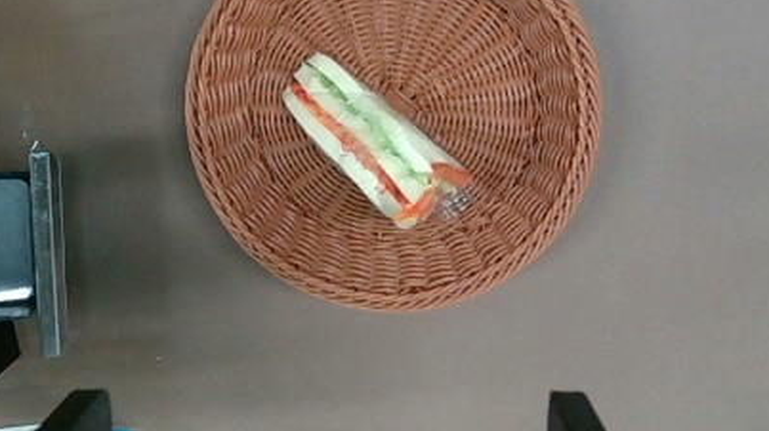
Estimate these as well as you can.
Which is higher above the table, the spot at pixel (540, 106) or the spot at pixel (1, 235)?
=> The spot at pixel (1, 235).
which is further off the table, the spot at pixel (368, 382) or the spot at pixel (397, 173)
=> The spot at pixel (397, 173).
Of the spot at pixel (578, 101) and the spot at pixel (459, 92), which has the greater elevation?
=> The spot at pixel (578, 101).
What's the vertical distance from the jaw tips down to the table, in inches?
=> 17 in.
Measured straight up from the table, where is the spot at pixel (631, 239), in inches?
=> 0 in.
